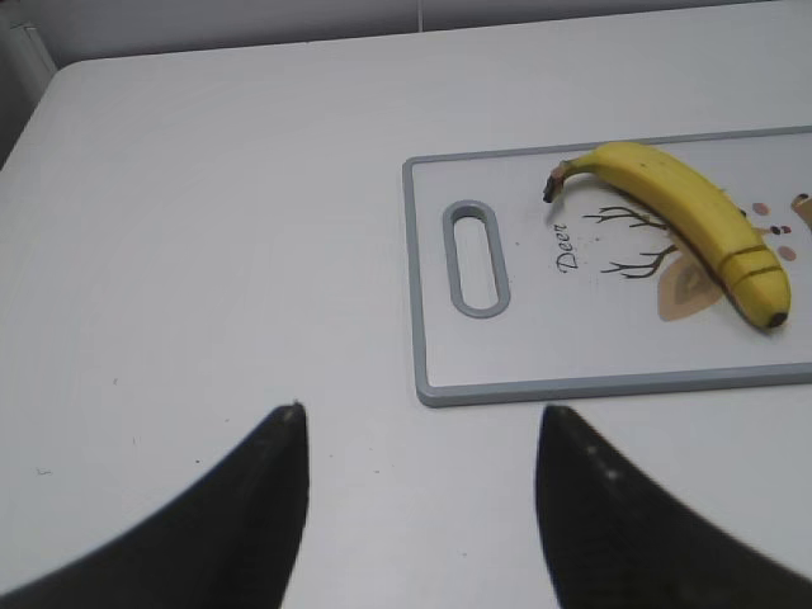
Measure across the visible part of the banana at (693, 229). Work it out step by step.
Physical span ≈ 16.2 cm
Opposite edges: (576, 159), (788, 286)
Span in pixels = √((788 - 576)² + (286 - 159)²) = 247 px
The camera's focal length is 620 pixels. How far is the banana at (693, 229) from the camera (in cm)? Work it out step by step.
Depth = focal length × physical span / span in pixels = 620 × 16.2 / 247 = 40.7 cm
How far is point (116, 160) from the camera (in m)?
0.550
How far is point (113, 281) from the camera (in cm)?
45.8
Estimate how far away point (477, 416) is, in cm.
36.8
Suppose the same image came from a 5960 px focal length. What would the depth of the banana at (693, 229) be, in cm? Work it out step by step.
Depth = focal length × physical span / span in pixels = 5960 × 16.2 / 247 = 390.9 cm
